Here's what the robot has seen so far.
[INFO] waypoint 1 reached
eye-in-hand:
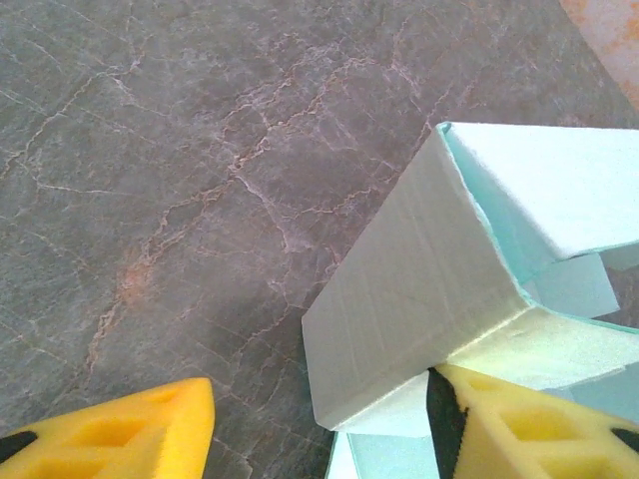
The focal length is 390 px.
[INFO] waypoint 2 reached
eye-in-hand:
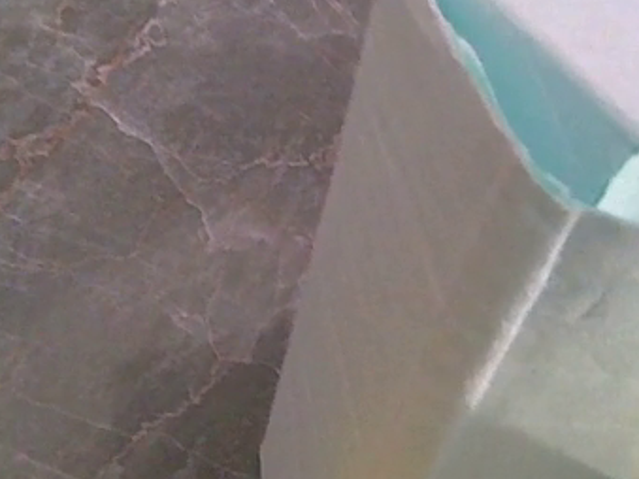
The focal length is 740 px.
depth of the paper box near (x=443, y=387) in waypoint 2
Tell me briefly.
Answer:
Depth: 7.0 centimeters.
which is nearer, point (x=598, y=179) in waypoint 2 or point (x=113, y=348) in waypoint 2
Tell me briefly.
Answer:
That would be point (x=598, y=179) in waypoint 2.
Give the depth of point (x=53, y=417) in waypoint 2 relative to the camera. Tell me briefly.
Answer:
Roughly 13.3 centimeters from the viewpoint.
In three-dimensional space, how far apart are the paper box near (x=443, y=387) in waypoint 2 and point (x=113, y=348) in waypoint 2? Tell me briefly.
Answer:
Looks like 8.8 centimeters.
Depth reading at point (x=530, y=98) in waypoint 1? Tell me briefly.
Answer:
33.4 centimeters or so.
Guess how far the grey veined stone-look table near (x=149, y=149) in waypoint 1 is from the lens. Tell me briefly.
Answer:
15.5 centimeters, roughly.
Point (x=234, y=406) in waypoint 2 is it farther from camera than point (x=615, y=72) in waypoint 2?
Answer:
Yes
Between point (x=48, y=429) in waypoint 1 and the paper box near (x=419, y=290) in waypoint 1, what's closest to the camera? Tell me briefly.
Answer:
Point (x=48, y=429) in waypoint 1.
